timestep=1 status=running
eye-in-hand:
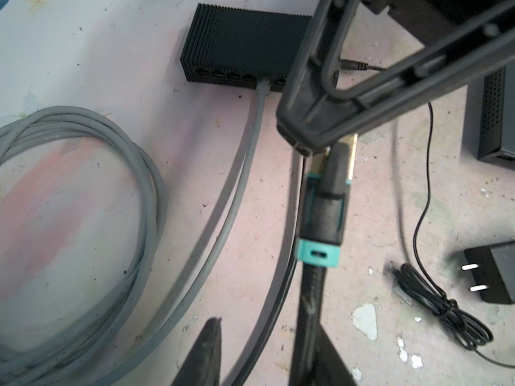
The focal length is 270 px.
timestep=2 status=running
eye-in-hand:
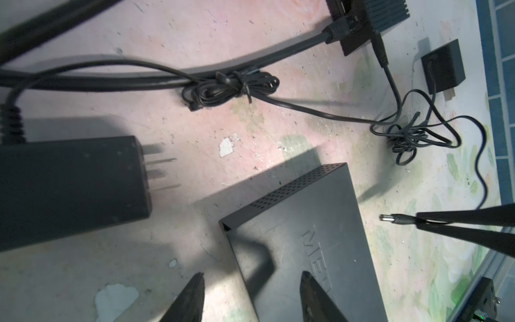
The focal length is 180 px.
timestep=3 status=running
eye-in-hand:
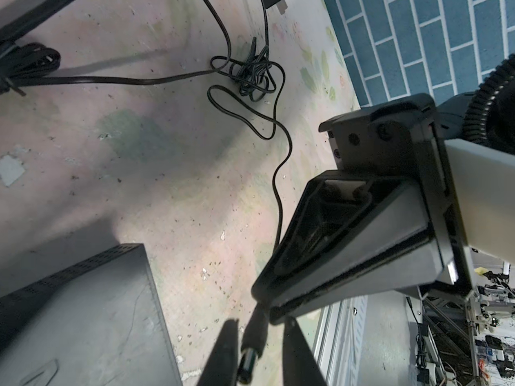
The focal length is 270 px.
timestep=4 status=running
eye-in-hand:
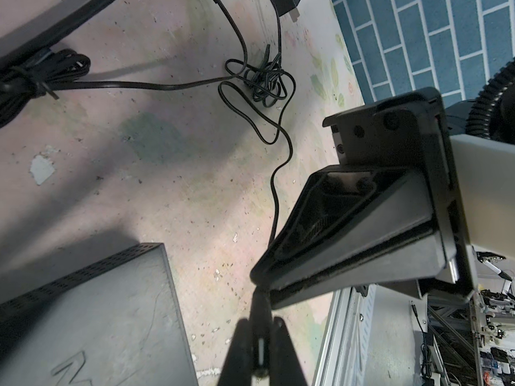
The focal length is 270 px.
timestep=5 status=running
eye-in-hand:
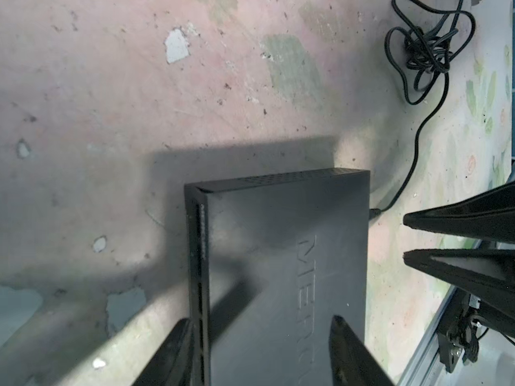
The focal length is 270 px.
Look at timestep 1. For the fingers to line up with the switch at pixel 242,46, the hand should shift 1cm left.
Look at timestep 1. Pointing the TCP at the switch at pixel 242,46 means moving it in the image up.
